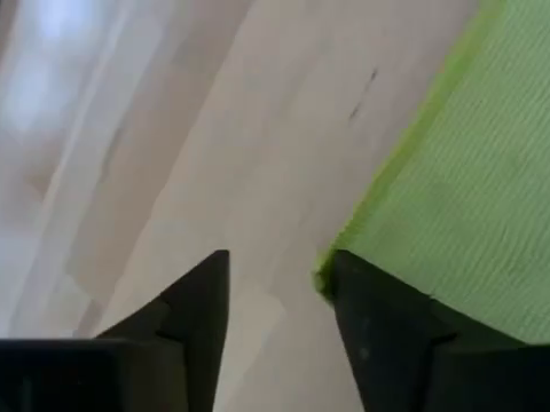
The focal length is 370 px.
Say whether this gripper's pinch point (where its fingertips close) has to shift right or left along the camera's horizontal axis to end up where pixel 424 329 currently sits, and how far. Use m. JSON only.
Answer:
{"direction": "right", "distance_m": 0.024}

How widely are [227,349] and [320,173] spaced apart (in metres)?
0.096

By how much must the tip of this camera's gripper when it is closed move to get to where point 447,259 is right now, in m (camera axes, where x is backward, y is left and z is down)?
(-0.024, -0.059, -0.002)

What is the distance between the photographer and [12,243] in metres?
0.266

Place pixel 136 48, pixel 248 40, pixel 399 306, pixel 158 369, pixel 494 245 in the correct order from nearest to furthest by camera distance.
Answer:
pixel 158 369
pixel 399 306
pixel 494 245
pixel 248 40
pixel 136 48

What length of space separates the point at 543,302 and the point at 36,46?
331mm

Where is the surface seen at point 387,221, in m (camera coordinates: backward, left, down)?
(-0.145, -0.043, 0.006)

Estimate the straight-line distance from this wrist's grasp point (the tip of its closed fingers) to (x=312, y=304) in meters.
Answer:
0.058

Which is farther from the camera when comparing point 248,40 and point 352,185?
point 248,40

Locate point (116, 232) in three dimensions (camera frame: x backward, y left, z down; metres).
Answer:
(-0.216, 0.095, 0.016)

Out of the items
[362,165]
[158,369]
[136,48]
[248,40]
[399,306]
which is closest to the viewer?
[158,369]

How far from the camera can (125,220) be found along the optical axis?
0.697 feet

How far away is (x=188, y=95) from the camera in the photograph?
19.5 centimetres

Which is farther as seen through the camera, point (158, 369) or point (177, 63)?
point (177, 63)

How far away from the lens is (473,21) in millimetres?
139

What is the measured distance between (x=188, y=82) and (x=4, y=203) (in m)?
0.194

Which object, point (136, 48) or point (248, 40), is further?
point (136, 48)

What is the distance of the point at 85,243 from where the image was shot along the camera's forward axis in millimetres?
228

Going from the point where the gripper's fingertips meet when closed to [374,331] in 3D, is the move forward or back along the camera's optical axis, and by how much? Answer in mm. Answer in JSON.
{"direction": "back", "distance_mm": 31}

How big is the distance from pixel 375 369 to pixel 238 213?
0.365 feet

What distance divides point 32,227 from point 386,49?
0.836ft

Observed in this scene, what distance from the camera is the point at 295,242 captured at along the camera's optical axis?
166 millimetres

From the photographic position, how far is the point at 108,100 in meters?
0.224

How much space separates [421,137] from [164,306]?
0.113 m

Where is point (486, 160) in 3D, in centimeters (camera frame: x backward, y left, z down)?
(-13.1, -7.1, -1.5)

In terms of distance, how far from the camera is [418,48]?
0.147 m

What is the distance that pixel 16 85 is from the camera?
27.1cm
